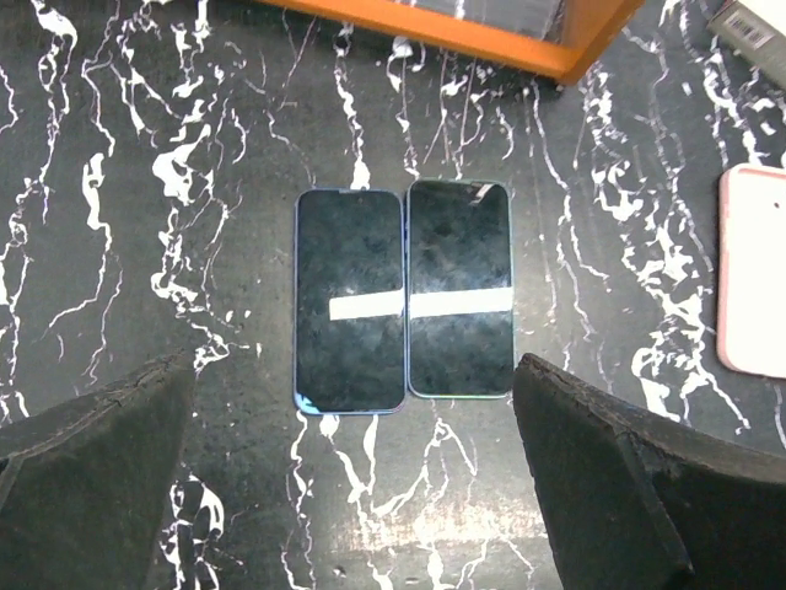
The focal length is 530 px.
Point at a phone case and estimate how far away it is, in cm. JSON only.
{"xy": [774, 220], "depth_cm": 38.4}
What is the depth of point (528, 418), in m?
0.136
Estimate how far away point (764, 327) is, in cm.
36.8
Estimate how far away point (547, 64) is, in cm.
36.9
